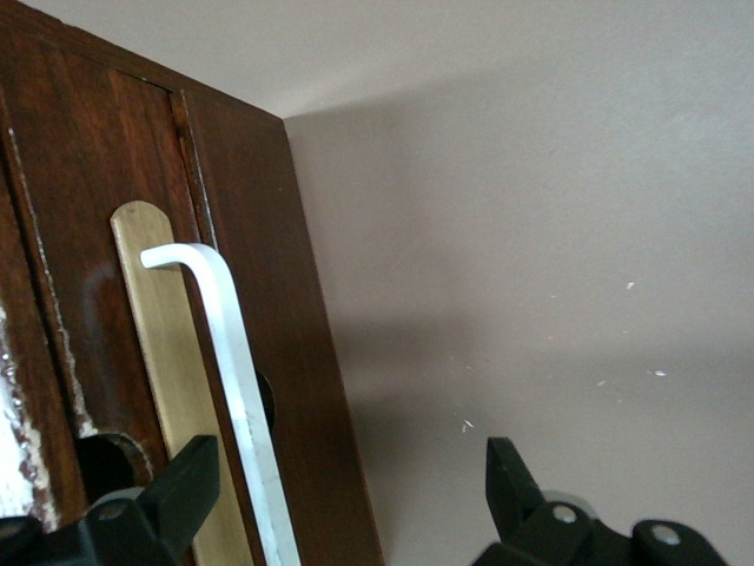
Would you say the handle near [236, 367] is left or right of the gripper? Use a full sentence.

Horizontally, the handle near [236, 367] is offset from the gripper to the left.

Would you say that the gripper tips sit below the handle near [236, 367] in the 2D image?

Yes.

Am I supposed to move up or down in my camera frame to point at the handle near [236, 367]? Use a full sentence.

In my own camera frame, to point at the handle near [236, 367] I have to go up.

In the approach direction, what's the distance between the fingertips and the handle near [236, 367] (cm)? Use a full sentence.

Along the tool axis, the handle near [236, 367] sits beyond the tool tip by 1.3 cm.

